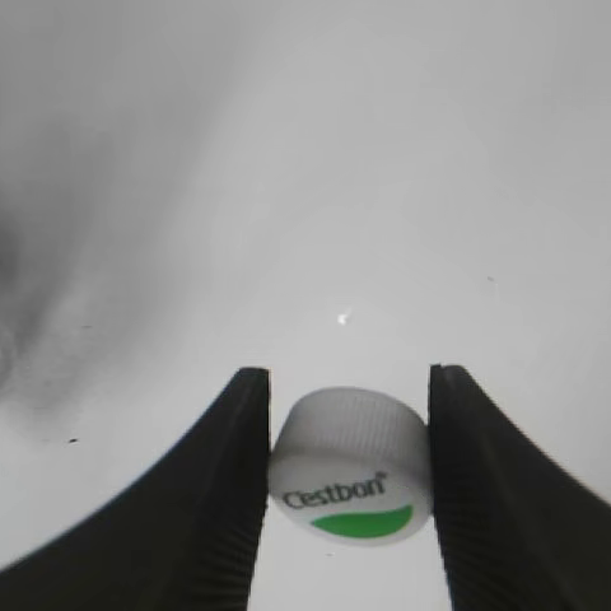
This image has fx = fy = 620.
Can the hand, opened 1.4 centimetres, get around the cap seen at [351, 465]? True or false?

false

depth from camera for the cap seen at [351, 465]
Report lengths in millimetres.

102 millimetres or so.

